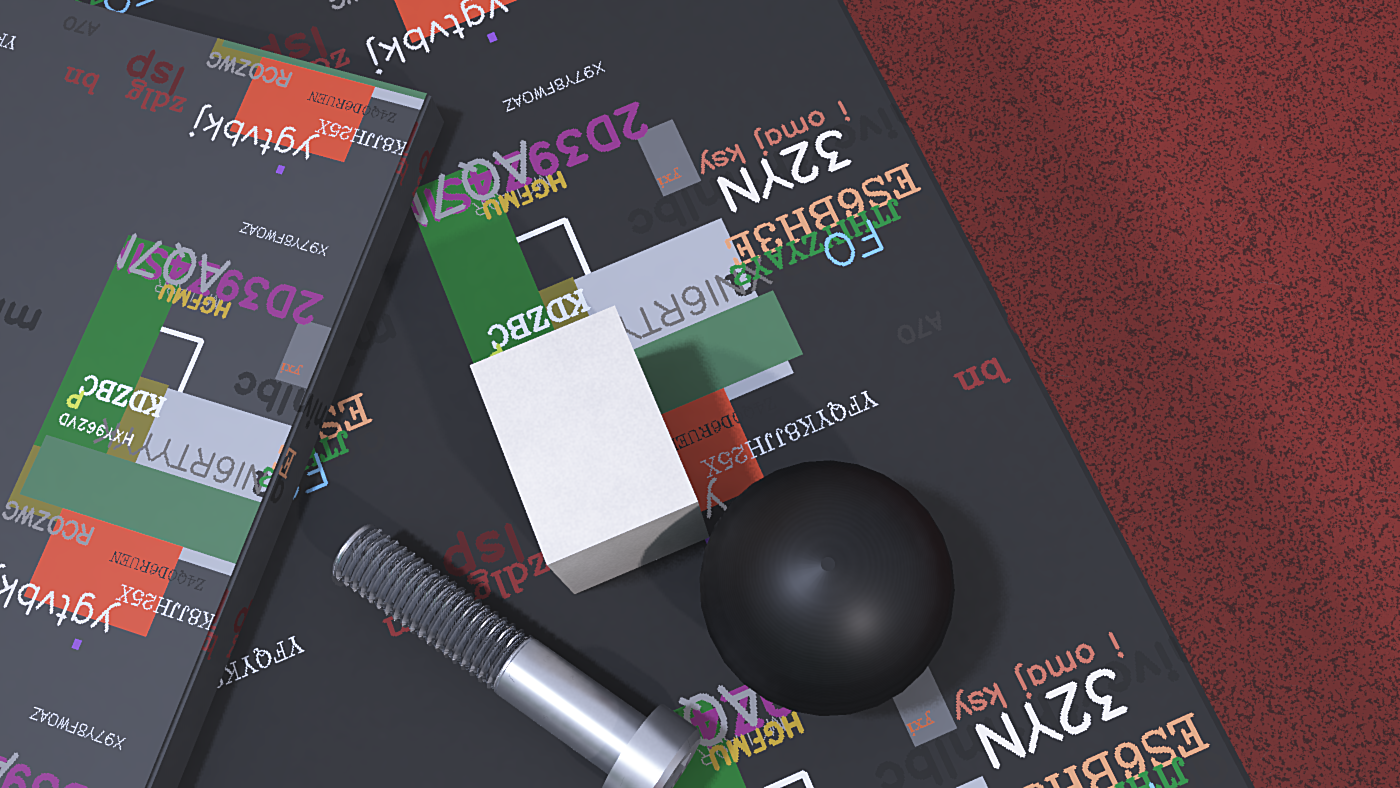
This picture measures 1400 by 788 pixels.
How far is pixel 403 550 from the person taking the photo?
35.6 centimetres

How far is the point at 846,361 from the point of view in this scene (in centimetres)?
37.7

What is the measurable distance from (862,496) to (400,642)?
12.5cm

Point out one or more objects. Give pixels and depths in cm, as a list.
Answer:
- block (589, 451): 33.2 cm

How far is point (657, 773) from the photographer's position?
327 millimetres

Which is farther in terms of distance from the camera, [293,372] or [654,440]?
[293,372]

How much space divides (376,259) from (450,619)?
0.100 m

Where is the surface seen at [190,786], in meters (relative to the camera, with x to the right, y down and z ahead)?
(-0.123, 0.095, 0.357)

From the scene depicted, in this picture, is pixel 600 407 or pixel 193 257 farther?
pixel 193 257

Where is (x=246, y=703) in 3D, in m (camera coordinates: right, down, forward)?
(-0.111, 0.076, 0.362)

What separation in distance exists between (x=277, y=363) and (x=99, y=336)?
0.048 metres

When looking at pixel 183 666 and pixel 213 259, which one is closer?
pixel 183 666

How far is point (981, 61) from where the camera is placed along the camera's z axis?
117.4 centimetres

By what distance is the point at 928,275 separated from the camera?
1.254 feet

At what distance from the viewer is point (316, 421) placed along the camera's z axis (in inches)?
14.85

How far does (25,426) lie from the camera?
0.370 m

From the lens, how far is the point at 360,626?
366mm
